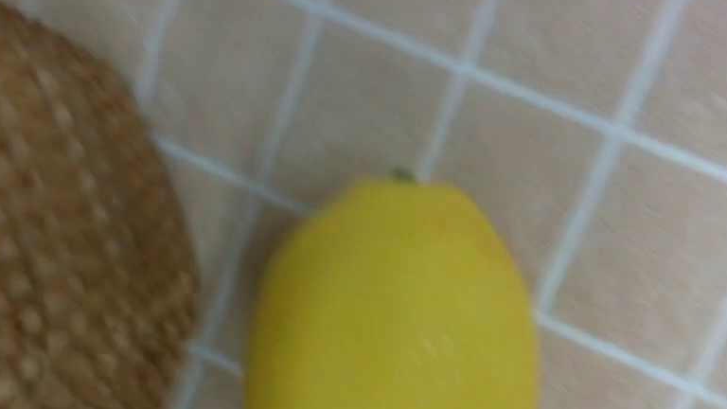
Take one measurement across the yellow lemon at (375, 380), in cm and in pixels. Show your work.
True size ≈ 6.2 cm
Edge pixels: (244, 380), (538, 380)
Size in pixels = 538 − 244 = 294 px
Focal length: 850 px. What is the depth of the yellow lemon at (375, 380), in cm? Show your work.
Depth = focal length × true size / size in pixels = 850 × 6.2 / 294 = 17.9 cm
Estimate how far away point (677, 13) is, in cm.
19.5
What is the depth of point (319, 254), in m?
0.174
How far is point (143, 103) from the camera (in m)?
0.232
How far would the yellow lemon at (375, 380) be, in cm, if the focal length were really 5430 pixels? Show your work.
Depth = focal length × true size / size in pixels = 5430 × 6.2 / 294 = 114.5 cm
